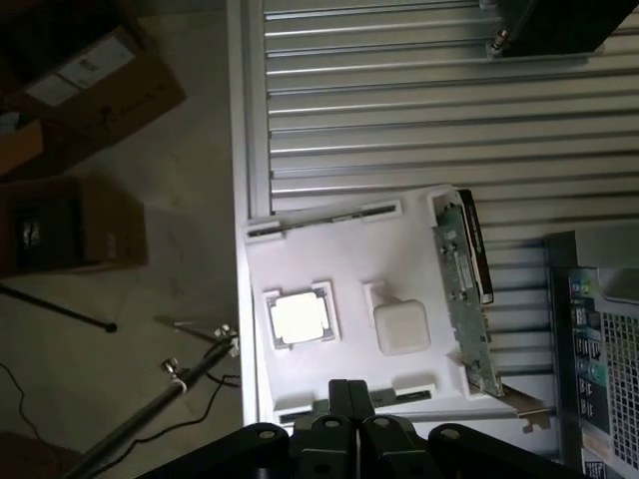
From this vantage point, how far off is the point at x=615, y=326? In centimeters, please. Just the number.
29.5
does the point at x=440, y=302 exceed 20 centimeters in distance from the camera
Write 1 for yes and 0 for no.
1
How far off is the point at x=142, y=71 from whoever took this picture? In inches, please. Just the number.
41.5
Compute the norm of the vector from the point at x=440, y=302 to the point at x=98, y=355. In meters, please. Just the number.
1.247
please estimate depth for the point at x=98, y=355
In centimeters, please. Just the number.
125.1
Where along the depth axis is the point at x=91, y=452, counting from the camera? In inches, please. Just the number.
13.9
